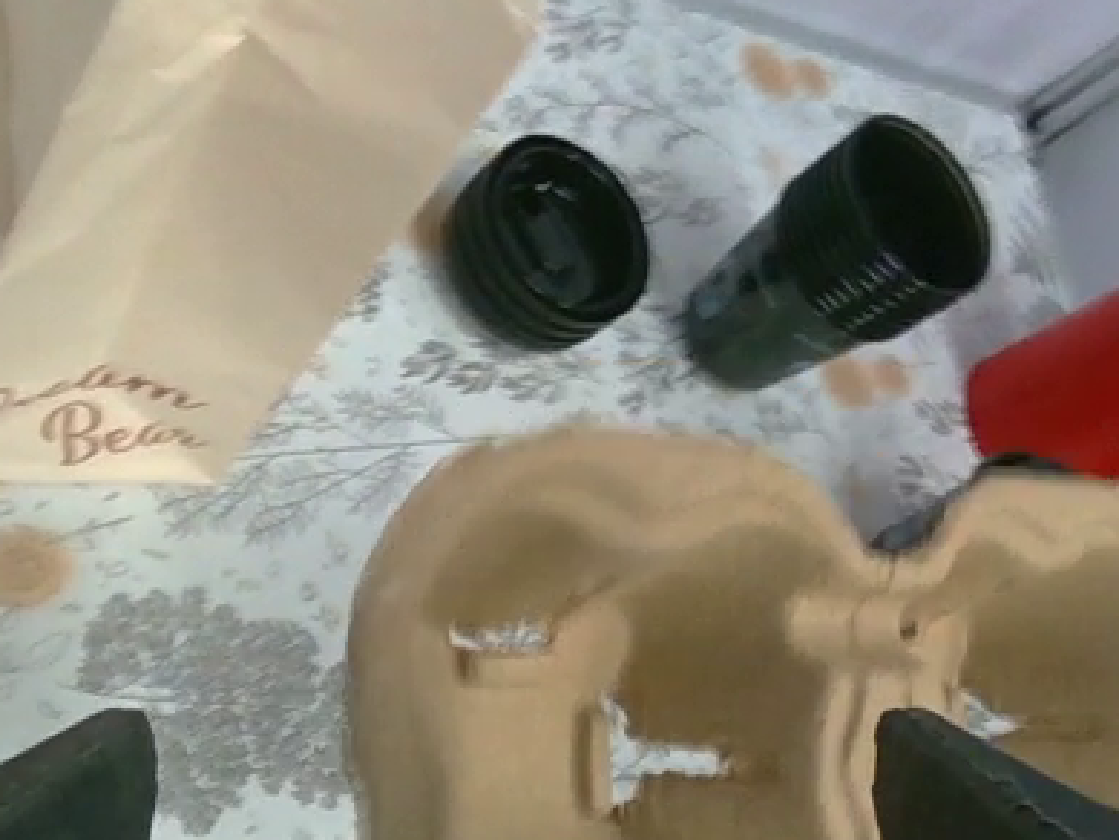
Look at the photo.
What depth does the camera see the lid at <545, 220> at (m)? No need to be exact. approximately 0.57m
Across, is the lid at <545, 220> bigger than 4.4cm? yes
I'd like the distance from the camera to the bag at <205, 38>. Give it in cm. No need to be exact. approximately 28cm
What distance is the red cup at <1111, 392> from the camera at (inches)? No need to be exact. approximately 27in
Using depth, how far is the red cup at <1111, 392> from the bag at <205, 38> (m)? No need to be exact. approximately 0.56m
